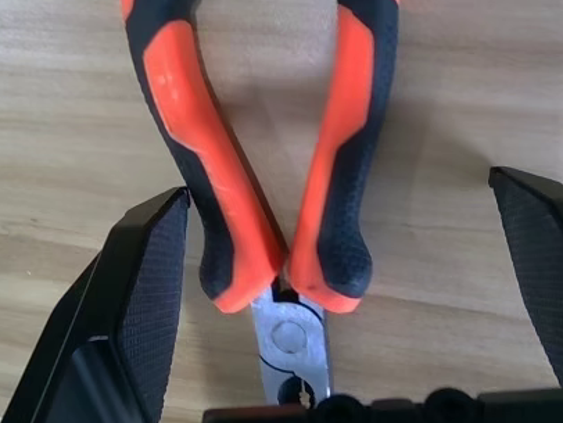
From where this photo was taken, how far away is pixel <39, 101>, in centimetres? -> Depth: 14.3 cm.
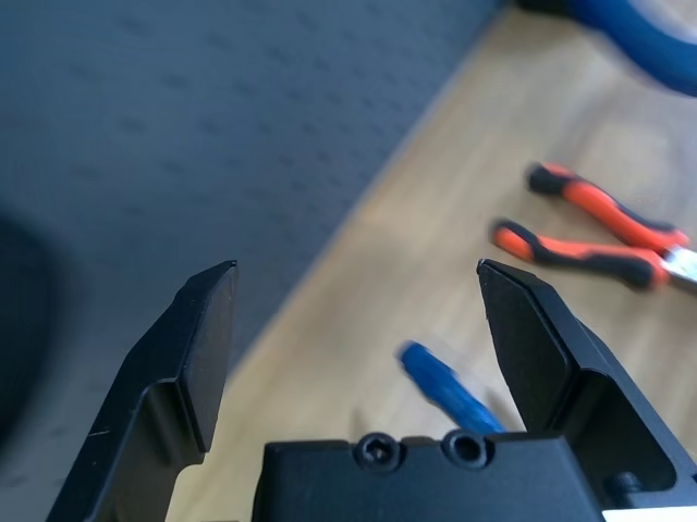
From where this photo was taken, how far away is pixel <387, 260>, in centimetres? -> Depth: 29.2 cm.
